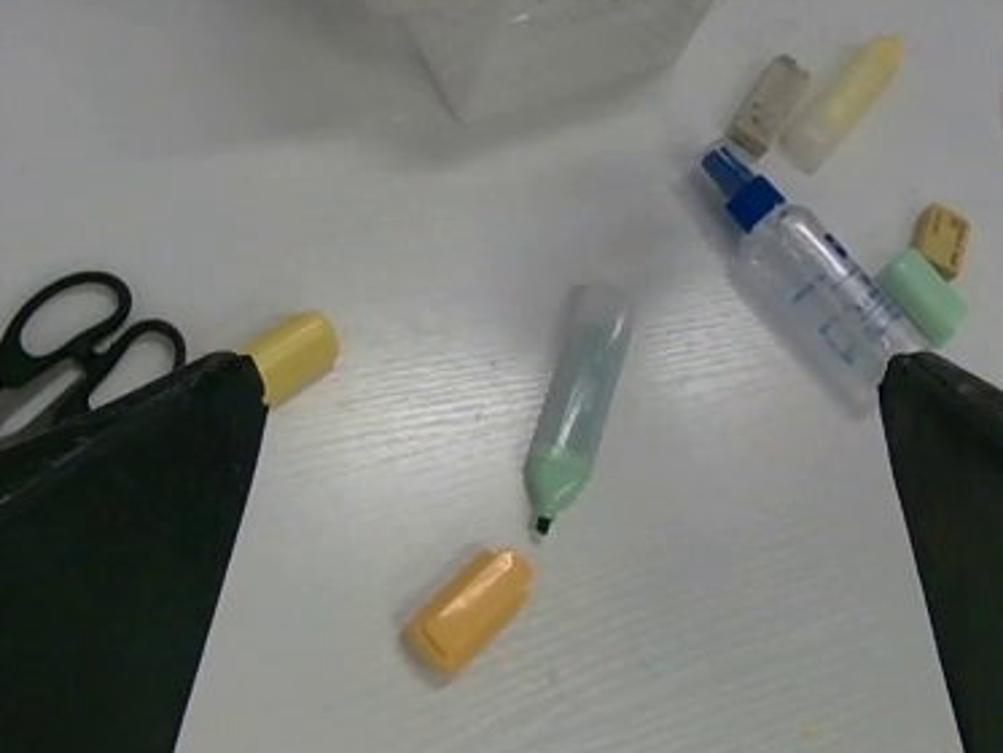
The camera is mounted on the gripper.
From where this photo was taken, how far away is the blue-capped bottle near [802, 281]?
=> About 452 millimetres from the camera.
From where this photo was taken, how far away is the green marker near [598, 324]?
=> About 423 millimetres from the camera.
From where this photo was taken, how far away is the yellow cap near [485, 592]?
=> About 357 millimetres from the camera.
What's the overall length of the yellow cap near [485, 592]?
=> That's around 46 millimetres.
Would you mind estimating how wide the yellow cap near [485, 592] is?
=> roughly 24 millimetres
